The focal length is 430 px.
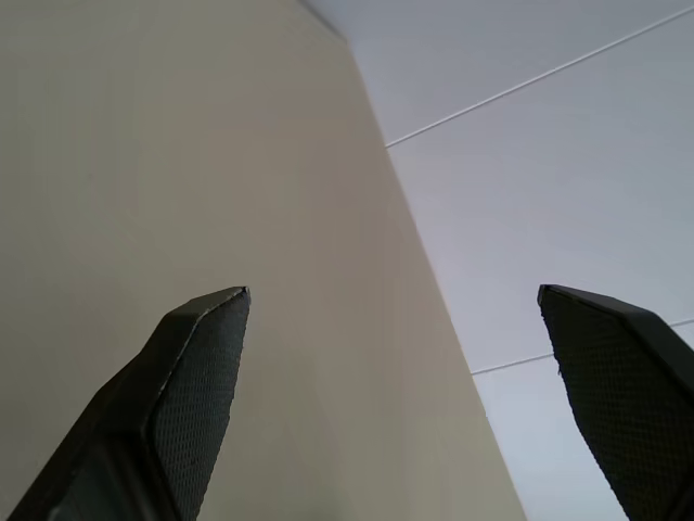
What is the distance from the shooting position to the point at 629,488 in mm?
71

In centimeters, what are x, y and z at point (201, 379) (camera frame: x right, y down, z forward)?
(-2.5, 2.0, 7.4)

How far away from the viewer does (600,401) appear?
79 mm

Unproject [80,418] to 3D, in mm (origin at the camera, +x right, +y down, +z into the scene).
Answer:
(-38, 21, 60)

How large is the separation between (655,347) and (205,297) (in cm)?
8.2

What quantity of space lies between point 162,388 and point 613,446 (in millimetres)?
77

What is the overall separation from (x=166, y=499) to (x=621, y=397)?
76 mm

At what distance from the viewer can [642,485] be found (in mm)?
68

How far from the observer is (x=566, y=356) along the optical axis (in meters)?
0.092

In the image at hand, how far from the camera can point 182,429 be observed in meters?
0.067

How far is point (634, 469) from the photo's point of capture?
70mm

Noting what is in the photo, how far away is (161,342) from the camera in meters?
0.068

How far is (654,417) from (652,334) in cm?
1.3

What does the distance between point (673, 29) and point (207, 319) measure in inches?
28.33

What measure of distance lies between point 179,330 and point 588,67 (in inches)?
28.35

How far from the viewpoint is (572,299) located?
0.282 feet

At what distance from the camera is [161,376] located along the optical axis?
6.3 cm

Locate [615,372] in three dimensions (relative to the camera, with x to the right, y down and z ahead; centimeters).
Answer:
(4.7, 1.9, 7.4)
